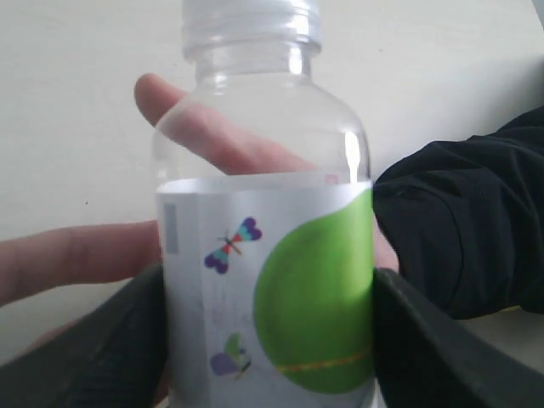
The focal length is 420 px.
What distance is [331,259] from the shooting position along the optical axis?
0.099m

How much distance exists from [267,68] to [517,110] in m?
0.490

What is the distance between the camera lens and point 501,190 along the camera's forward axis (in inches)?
12.80

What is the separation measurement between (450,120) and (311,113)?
37.5 centimetres

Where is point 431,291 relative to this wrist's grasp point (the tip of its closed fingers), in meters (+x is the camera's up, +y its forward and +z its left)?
(-0.045, 0.186, -0.115)

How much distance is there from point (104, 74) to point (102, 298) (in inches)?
5.71

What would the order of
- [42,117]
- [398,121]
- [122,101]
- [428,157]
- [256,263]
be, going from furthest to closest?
[398,121], [428,157], [122,101], [42,117], [256,263]

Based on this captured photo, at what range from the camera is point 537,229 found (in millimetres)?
313

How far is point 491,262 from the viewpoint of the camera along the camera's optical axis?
1.049ft

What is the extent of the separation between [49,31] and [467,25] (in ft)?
1.498

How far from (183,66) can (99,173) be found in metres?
0.104

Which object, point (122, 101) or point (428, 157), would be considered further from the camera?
point (428, 157)

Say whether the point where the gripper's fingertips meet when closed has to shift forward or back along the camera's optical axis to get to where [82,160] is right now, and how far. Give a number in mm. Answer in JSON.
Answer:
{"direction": "forward", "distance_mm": 137}

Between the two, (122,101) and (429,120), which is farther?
(429,120)

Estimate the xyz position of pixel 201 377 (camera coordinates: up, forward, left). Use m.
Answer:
(-0.047, 0.102, 0.017)

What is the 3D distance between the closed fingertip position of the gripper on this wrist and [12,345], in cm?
16.9

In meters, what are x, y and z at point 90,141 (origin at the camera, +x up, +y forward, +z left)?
(0.027, 0.263, 0.112)

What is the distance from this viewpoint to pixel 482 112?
468 millimetres

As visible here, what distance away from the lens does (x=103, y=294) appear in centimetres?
23.9

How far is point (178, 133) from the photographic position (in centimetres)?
10.6

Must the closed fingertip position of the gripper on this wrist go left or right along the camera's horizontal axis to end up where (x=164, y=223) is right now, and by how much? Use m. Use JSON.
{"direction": "left", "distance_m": 0.028}

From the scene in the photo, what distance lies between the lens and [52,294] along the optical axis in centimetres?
22.8

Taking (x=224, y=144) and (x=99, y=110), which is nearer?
(x=224, y=144)

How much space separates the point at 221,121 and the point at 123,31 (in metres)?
0.231

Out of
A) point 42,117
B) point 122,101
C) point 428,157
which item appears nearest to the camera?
point 42,117

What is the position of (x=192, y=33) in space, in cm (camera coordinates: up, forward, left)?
(4.2, 11.7, 2.2)

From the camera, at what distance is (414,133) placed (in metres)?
0.405
